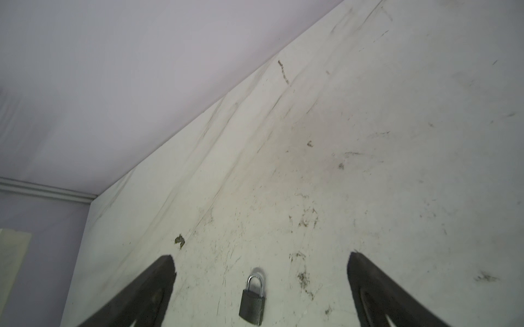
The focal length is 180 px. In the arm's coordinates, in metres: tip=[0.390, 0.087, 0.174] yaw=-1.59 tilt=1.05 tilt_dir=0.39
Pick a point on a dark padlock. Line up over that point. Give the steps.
Dark padlock: pixel (252, 303)
Going straight down, the gripper lands at: (335, 257)
Error right in the image: about -0.110 m
Error up in the image: about -0.050 m
Image right, in the arm's axes = (cos(yaw), sin(yaw)) = (cos(-1.59), sin(-1.59)) = (-0.019, -1.000)
Image up, in the arm's axes = (-sin(yaw), cos(yaw)) = (1.000, -0.019)
Move = error right * image right + error up * image up = -0.110 * (-0.019, -1.000) + (-0.050) * (1.000, -0.019) = (-0.048, 0.111) m
Goal = tip + move = (0.390, 0.087) + (-0.048, 0.111) = (0.342, 0.198) m
Length of the move = sqrt((-0.048)^2 + 0.111^2) = 0.121 m
Lined up before the move (within 0.02 m)? 0.121 >= 0.02, so no
